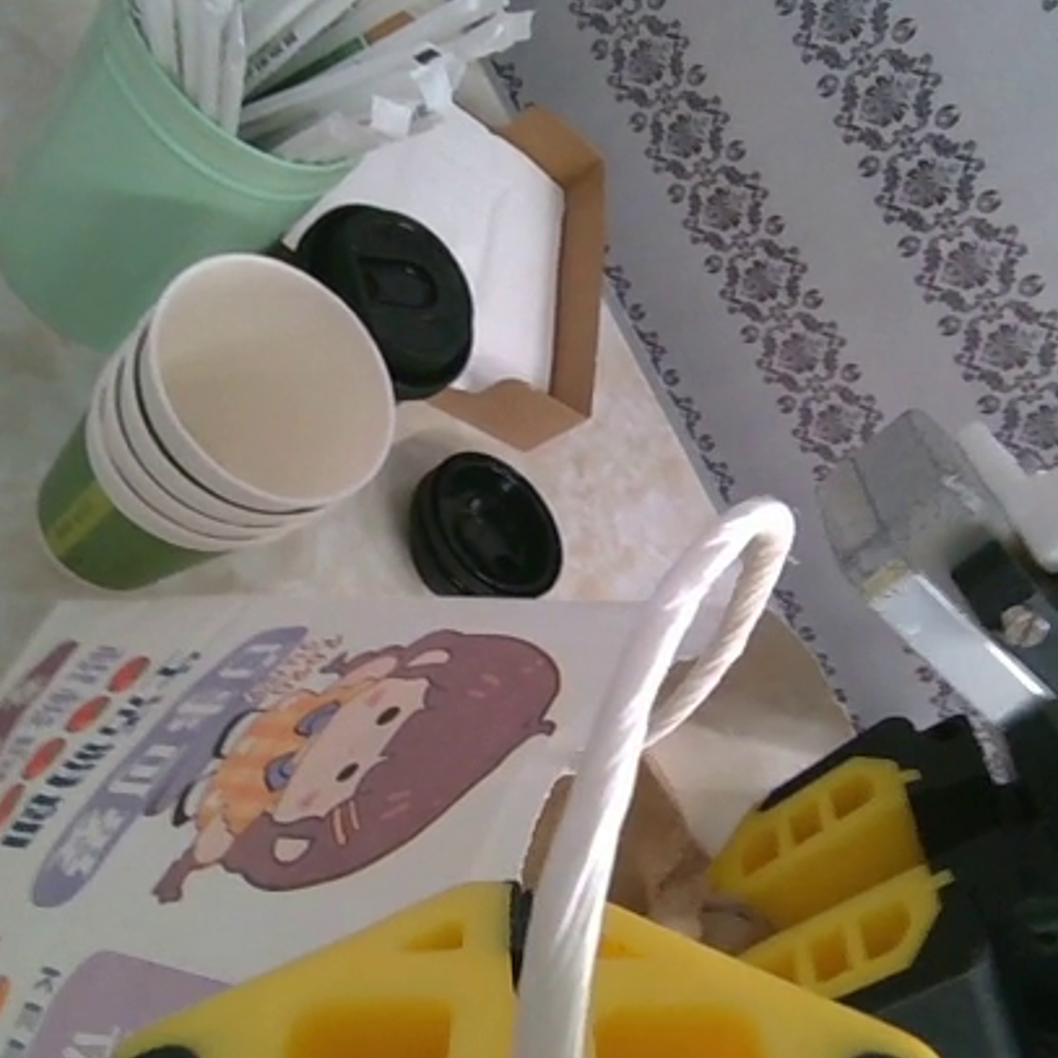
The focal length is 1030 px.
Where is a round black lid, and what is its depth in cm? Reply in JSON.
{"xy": [391, 287], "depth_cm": 43.3}
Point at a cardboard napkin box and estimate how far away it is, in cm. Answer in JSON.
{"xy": [521, 248], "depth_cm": 65.2}
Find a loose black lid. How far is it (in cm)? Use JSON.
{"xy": [487, 523], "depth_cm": 56.7}
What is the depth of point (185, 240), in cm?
39.8
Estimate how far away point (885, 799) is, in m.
0.20
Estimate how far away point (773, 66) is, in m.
0.69
